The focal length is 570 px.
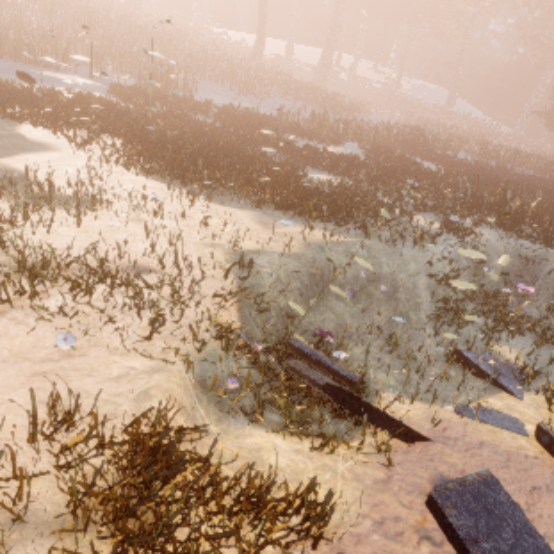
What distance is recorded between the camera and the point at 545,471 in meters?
6.43

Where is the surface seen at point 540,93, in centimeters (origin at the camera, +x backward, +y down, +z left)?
(-6582, -2018, -3003)

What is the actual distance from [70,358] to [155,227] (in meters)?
3.20

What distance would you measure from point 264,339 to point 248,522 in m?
3.08

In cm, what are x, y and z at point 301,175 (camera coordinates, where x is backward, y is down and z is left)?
(-1560, -248, -75)

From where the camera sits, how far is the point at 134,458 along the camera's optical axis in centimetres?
509

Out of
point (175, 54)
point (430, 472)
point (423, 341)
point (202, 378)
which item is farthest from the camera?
point (175, 54)

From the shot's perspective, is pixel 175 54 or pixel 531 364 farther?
pixel 175 54

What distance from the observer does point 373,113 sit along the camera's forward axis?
5782 centimetres

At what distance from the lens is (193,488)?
198 inches

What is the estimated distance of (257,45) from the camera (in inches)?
2046

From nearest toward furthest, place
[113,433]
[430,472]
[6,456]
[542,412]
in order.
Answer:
[6,456]
[113,433]
[430,472]
[542,412]

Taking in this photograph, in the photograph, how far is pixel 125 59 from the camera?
3722 cm

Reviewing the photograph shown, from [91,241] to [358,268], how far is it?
13.9ft

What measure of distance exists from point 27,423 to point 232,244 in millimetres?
4761

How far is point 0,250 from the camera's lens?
8.23 meters

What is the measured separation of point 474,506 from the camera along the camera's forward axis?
548 cm

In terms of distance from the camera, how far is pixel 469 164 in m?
29.2

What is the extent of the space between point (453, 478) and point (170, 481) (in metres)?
3.17

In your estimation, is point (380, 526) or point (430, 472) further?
point (430, 472)

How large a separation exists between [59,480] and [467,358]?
6291 millimetres

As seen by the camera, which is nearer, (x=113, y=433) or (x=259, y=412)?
(x=113, y=433)

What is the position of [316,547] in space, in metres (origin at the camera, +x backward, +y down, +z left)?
(-4.72, 2.41, -0.34)
